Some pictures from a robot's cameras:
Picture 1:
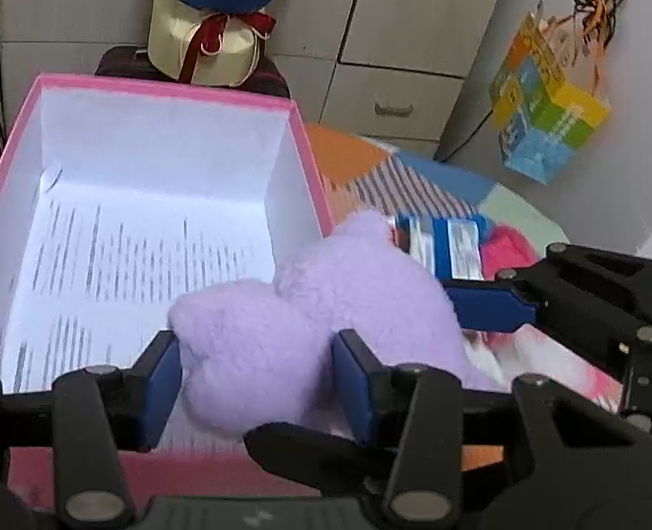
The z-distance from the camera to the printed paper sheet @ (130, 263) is 41 centimetres.
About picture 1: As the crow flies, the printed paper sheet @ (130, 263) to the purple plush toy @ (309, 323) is 29 centimetres.
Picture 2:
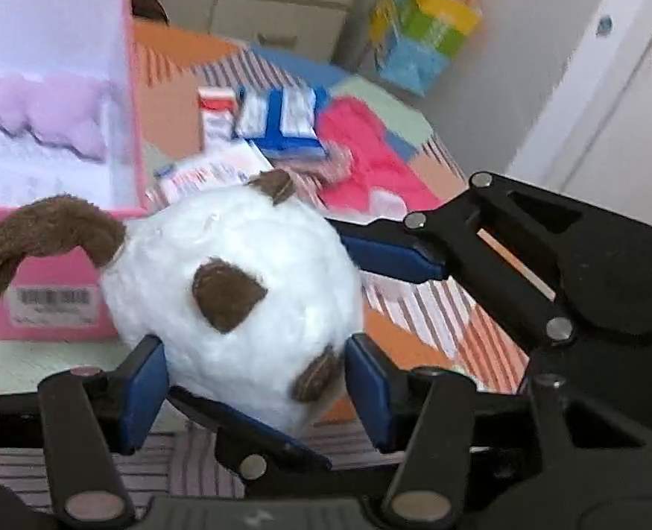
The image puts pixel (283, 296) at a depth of 15 centimetres.
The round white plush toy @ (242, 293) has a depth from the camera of 15 centimetres.
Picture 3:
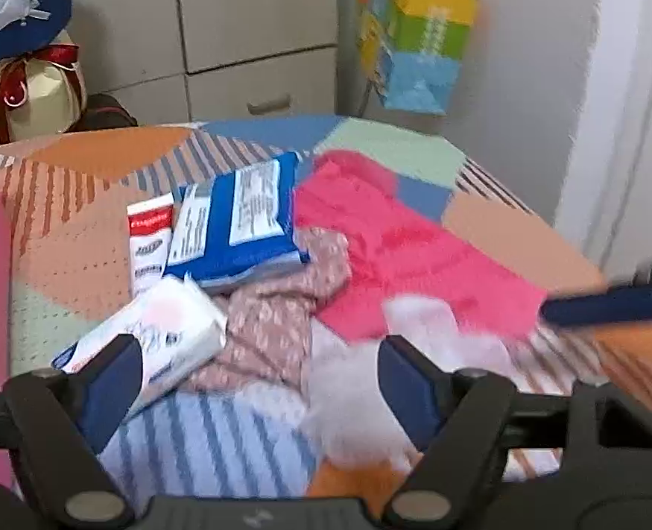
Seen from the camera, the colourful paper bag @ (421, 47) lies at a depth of 74 centimetres.
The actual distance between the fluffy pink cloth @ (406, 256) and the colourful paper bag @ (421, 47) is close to 53 centimetres.
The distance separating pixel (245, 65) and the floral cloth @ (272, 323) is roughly 94 centimetres.
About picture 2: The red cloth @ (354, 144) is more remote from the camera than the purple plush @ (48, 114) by 12 centimetres.
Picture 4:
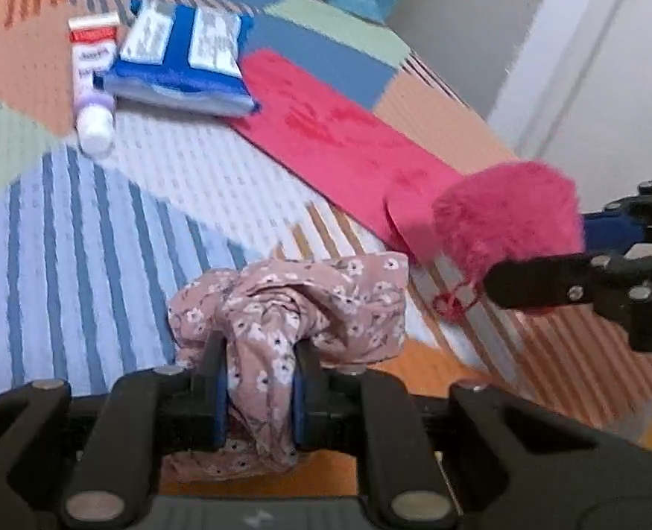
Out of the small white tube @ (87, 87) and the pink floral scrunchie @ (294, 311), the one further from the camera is the small white tube.
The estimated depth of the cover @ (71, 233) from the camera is 22 centimetres.
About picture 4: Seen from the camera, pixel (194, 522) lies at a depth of 6 centimetres.
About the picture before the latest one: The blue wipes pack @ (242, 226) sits 30 centimetres from the camera.
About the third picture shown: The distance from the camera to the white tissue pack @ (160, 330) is 25 centimetres.
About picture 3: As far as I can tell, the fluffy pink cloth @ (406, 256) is 32 centimetres from the camera.
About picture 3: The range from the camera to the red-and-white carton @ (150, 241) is 34 centimetres.
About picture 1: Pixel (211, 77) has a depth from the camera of 88 centimetres.
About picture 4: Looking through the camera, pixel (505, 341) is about 25 centimetres away.
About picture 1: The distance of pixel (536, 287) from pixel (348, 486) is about 10 centimetres.
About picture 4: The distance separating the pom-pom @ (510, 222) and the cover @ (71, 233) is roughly 18 centimetres.
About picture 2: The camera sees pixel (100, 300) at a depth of 28 centimetres.
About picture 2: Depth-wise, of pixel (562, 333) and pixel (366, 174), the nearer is pixel (562, 333).
